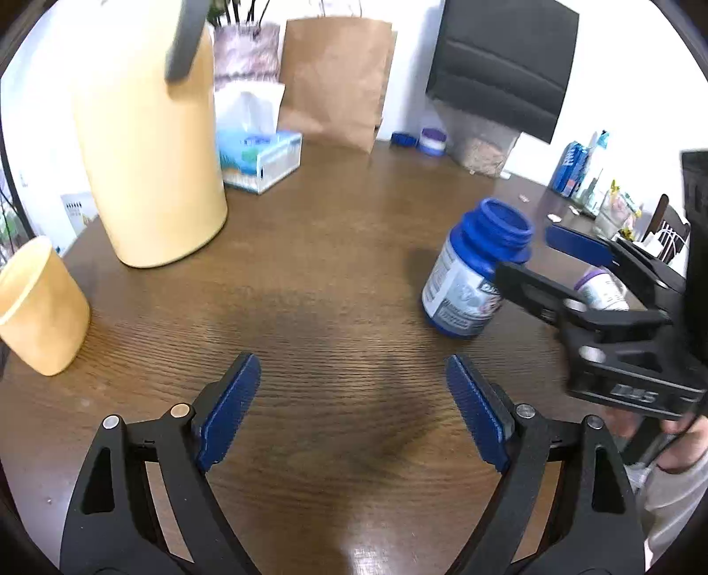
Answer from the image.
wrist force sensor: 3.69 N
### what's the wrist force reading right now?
The wrist force sensor reads 3.69 N.

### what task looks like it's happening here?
A black gripper with blue pads seems to be picking up or placing a blue bottle on the table.

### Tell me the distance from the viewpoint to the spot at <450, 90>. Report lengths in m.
0.36 m.

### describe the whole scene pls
A dark brown wooden table holds a blue bottle with a white label, a tall yellow container, a yellow cup, a tissue box and a brown paper bag, with more clutter toward the back right. Two black gripper jaws with blue pads show at the bottom, and another black gripper reaches in from the right next to the blue bottle. Part of a person's hand is visible at the right edge.

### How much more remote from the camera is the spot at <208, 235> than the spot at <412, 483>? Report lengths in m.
0.11 m.

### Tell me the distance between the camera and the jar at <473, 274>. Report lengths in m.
0.16 m.

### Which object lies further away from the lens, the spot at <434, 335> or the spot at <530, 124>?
The spot at <530, 124>.

